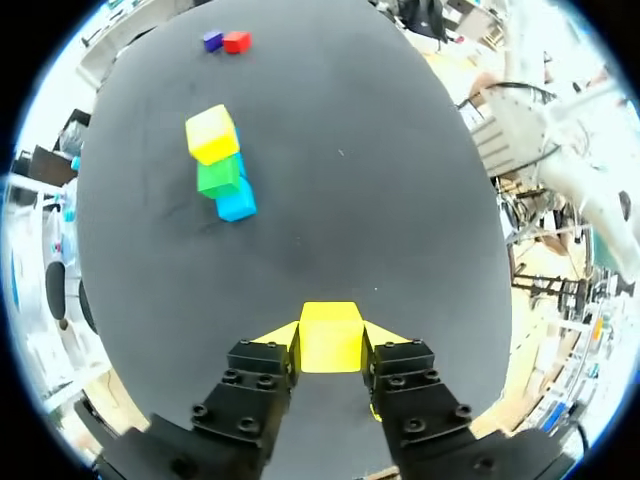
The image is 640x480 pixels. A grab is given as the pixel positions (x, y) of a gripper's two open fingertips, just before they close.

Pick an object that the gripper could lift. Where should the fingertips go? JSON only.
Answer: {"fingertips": [[192, 173], [253, 157]]}

